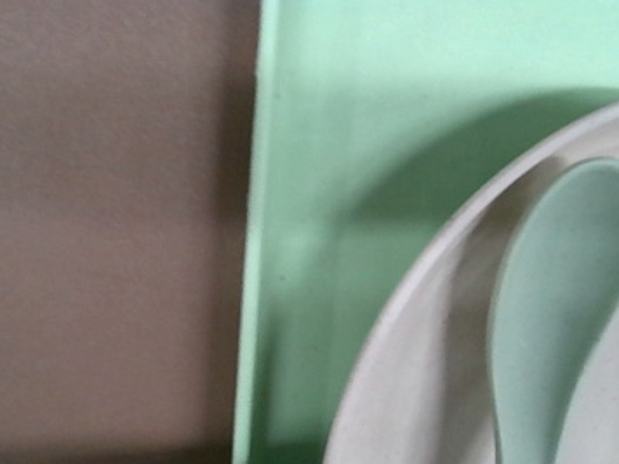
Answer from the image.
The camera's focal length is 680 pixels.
1. What is the depth value of pixel x=492, y=263?
15.2 centimeters
2. How far do you reckon pixel x=136, y=400 is from pixel x=296, y=433?
3.8 centimeters
3. How much distance lies between pixel x=315, y=25 and pixel x=492, y=263, point to point?
6.5 centimeters
4. Give me the range from the camera to pixel x=237, y=383.
16.2 centimeters
5. For this image, determine the depth of pixel x=315, y=25.
14.6 centimeters
